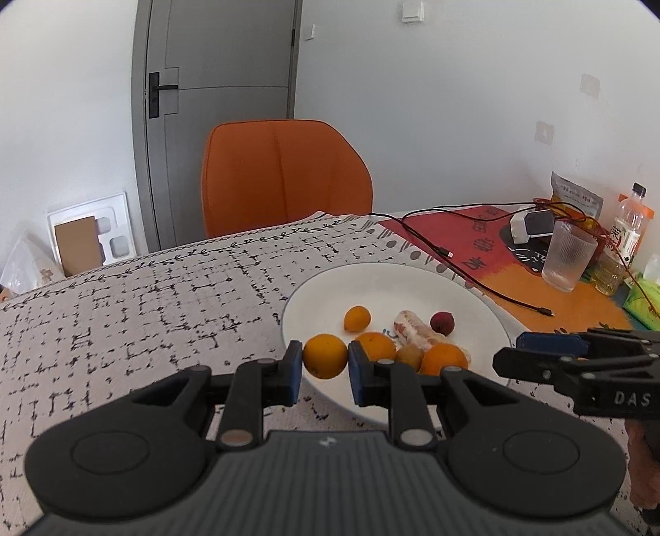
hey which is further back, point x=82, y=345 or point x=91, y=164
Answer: That's point x=91, y=164.
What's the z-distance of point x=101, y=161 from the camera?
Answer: It's about 112.6 cm away.
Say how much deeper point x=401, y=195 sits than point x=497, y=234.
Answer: Just about 54.2 cm.
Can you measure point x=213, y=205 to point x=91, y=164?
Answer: 112.8 cm
